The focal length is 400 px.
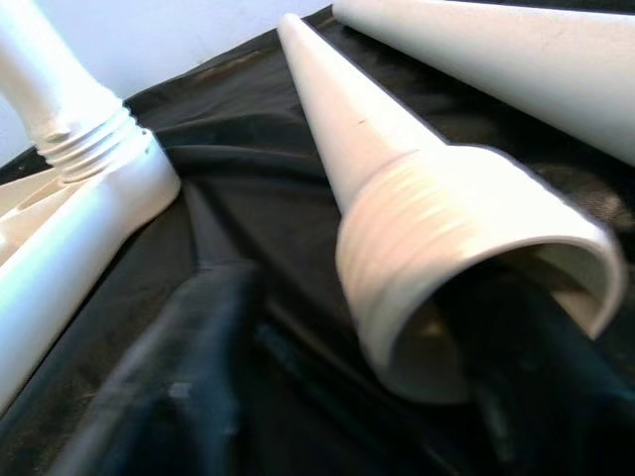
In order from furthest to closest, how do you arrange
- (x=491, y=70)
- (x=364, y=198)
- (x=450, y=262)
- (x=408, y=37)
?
(x=408, y=37)
(x=491, y=70)
(x=364, y=198)
(x=450, y=262)

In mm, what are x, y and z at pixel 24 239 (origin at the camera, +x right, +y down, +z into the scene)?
(-150, 3, 202)

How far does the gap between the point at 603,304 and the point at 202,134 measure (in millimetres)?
242

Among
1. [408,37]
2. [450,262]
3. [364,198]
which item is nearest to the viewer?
[450,262]

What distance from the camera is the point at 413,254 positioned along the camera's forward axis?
0.224ft

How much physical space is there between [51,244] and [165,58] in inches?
12.42

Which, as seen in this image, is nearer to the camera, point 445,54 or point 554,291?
point 554,291

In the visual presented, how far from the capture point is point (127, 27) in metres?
0.404

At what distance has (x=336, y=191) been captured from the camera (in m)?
0.117

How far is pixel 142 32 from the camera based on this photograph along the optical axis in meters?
0.409

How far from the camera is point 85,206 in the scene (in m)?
0.196

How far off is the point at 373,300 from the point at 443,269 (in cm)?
1.5

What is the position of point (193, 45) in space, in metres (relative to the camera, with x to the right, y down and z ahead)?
(-0.133, -0.201, 0.425)

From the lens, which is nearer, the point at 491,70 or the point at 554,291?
the point at 554,291

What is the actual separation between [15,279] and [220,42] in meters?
0.349

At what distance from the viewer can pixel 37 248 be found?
0.173 m

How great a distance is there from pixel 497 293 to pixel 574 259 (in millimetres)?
18

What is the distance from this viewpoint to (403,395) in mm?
84

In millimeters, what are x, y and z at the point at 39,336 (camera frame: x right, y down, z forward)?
(-117, 44, 166)

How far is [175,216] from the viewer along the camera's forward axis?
8.74 inches

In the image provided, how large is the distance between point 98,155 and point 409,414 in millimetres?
189

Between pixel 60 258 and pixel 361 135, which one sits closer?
pixel 361 135

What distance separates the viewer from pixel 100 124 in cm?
20.0
